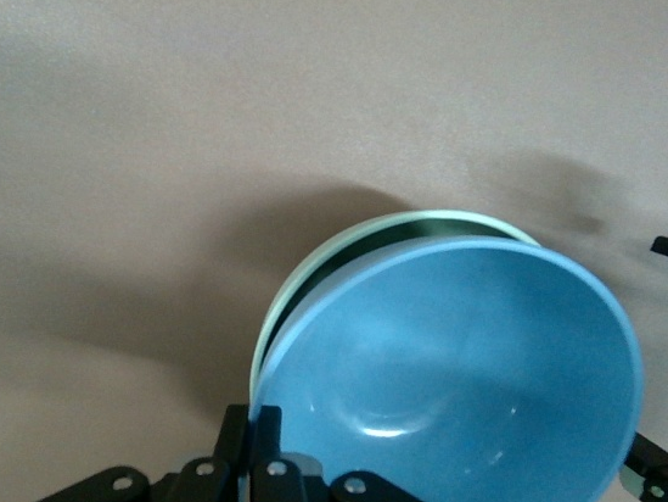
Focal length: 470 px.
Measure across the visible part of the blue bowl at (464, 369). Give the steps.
True size ~ 11.8 cm
Edges: (294, 310), (631, 441)
Size in pixels = sqrt((631 - 294)**2 + (441 - 310)**2) = 362 px
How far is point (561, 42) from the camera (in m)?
0.20
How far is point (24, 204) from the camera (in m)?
0.19
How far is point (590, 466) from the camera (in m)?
0.16
